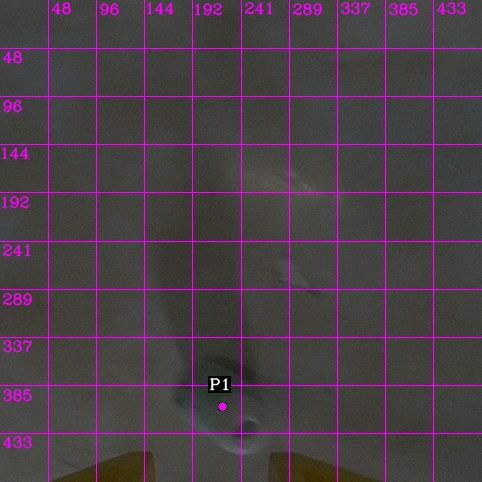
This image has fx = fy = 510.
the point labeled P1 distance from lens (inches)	4.5
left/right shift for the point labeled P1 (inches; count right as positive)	0.1
